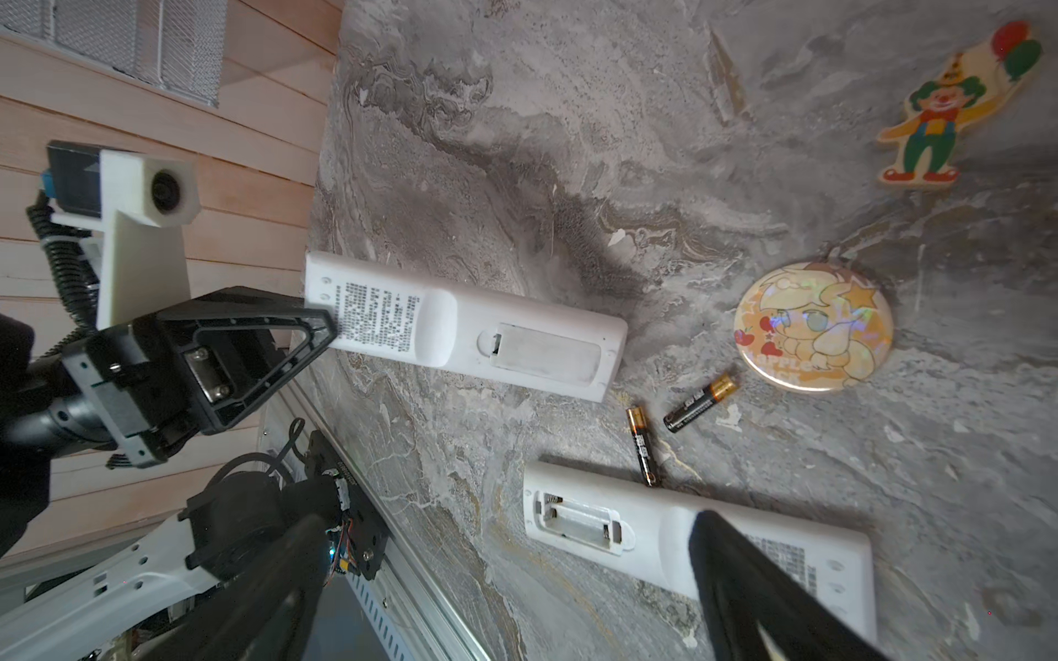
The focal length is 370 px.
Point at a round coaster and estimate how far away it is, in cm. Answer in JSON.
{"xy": [813, 318], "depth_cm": 17.0}
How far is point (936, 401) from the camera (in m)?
0.15
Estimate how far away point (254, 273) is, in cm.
59.5
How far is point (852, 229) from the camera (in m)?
0.17
